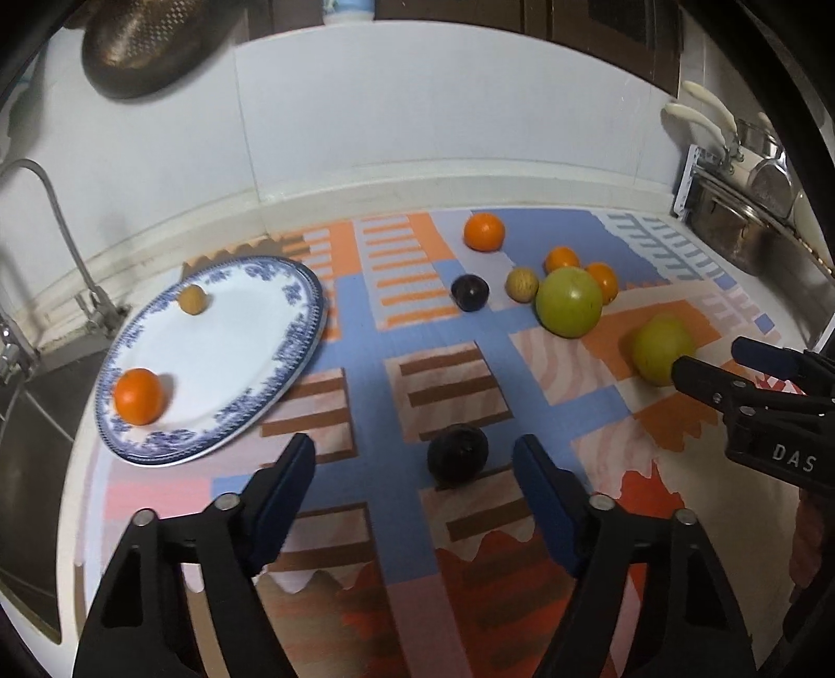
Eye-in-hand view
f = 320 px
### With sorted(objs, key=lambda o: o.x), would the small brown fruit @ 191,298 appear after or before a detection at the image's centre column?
before

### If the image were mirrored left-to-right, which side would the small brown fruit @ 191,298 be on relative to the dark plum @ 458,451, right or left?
right

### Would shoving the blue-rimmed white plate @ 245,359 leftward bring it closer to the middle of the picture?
no

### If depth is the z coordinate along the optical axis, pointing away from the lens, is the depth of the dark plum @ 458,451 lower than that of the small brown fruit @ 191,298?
yes

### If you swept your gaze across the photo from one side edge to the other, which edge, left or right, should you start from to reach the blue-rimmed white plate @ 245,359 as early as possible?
left

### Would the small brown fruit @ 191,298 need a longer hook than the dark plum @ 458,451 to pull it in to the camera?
yes

